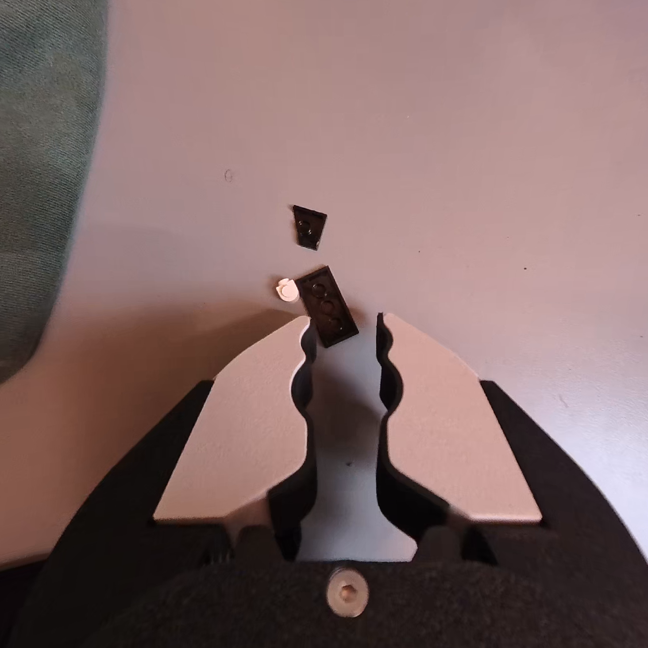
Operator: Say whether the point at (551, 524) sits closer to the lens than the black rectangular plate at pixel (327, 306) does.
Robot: Yes
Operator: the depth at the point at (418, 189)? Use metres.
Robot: It's roughly 0.16 m from the lens.
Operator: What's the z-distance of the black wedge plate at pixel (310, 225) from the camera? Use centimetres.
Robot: That's 16 cm.
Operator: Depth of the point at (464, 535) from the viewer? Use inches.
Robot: 2 in from the camera.
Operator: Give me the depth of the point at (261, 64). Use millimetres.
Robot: That's 169 mm.
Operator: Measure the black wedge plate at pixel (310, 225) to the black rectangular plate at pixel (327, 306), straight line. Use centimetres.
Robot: I'd say 4 cm.
